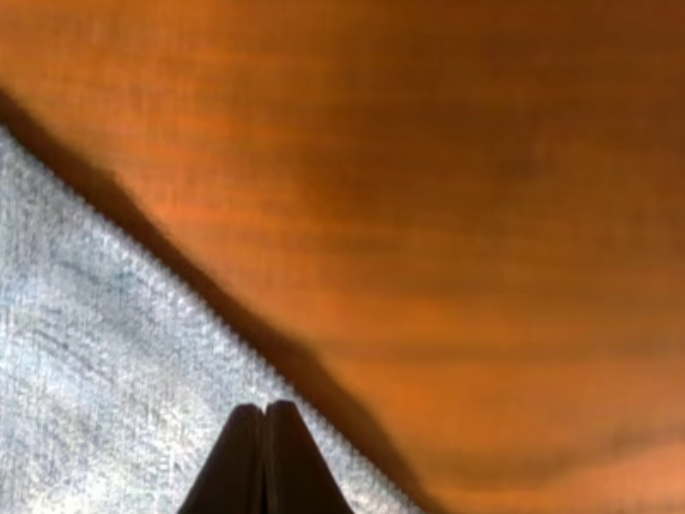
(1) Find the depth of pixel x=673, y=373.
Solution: 15.9 cm
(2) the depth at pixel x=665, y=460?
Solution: 16.5 cm
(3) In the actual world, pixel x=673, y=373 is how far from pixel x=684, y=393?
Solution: 0.7 cm
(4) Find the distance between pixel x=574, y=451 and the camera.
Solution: 16.1 cm
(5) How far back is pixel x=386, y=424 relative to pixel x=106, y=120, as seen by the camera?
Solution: 2.9 cm
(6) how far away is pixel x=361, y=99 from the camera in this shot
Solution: 13.1 cm
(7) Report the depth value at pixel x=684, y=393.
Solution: 16.1 cm
